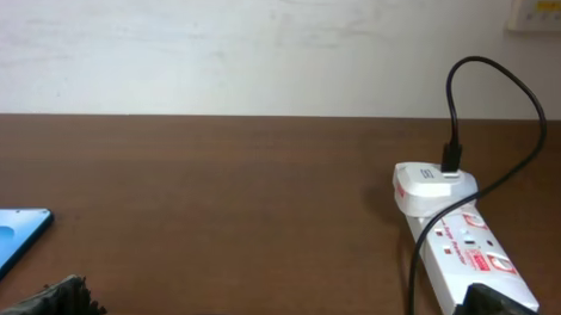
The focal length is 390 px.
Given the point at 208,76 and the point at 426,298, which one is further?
the point at 208,76

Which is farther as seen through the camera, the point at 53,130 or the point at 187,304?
the point at 53,130

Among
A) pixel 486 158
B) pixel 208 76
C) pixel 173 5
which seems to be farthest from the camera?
pixel 208 76

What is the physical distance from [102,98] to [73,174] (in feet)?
0.640

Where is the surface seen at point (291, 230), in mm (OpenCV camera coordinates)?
(11, 72, 381)

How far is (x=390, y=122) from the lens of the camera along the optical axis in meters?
0.617

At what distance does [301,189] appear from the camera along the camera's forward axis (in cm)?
44.8

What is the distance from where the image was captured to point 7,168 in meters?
0.479

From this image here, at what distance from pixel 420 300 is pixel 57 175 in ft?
1.390

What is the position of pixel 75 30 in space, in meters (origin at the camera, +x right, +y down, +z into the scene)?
(-0.305, -0.189, 0.571)

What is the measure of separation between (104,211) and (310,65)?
1.178 feet

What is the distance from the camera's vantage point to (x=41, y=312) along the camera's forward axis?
0.246ft

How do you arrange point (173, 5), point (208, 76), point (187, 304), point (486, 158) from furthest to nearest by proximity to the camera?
point (208, 76) > point (173, 5) > point (486, 158) > point (187, 304)

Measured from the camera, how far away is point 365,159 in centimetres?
50.9

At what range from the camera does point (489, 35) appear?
569 mm

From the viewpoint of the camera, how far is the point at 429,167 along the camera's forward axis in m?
0.373

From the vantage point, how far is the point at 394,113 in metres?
0.630

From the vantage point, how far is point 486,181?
18.29 inches

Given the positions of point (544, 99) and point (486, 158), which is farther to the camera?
point (544, 99)

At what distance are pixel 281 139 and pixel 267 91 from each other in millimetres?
97

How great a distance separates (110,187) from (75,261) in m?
0.120

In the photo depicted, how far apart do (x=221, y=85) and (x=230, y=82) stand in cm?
1.6

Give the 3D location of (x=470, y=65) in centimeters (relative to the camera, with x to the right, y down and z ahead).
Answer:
(29.3, -14.2, 59.4)
